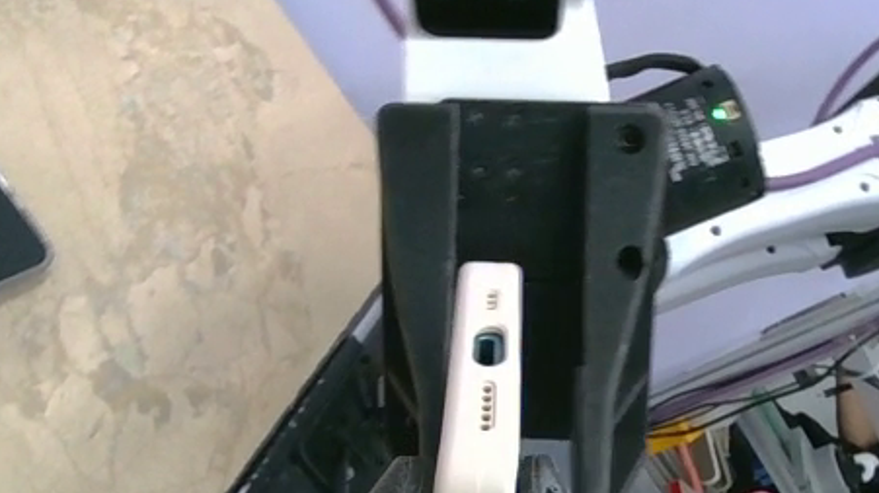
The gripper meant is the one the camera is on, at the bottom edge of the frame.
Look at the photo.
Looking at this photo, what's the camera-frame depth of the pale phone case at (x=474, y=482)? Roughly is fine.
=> 12 centimetres
